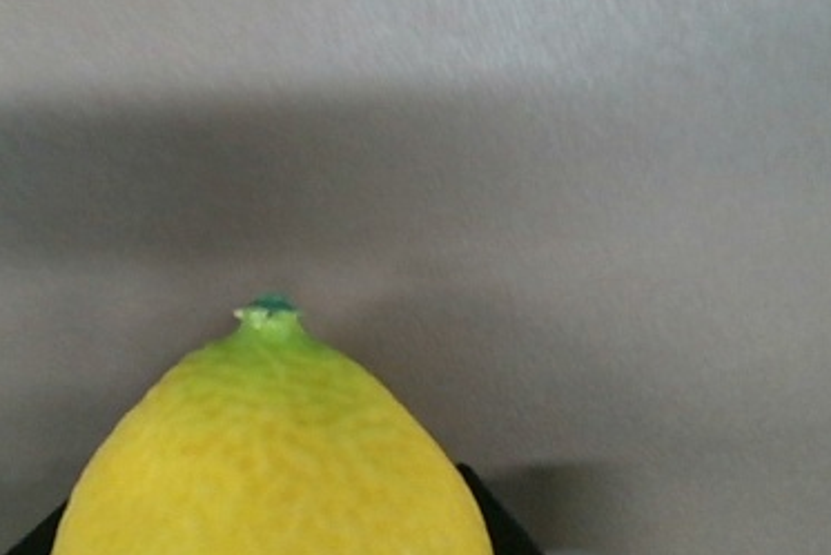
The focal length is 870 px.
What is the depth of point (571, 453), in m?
0.148
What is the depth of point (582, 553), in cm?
14.9
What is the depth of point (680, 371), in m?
0.146
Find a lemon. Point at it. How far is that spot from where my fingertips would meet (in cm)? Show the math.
Where the fingertips would meet: at (287, 489), depth ~ 16.4 cm
Lemon: at (272, 540), depth ~ 10.1 cm
Ahead = object depth - fingertip depth = 10.1 - 16.4 = -6.3 cm
Right of the fingertips ~ 0.2 cm
Down from the fingertips ~ -1.7 cm
Straight-line distance = sqrt(ahead**2 + right**2 + down**2) = sqrt((-6.3)**2 + 0.2**2 + (-1.7)**2) = 6.5 cm
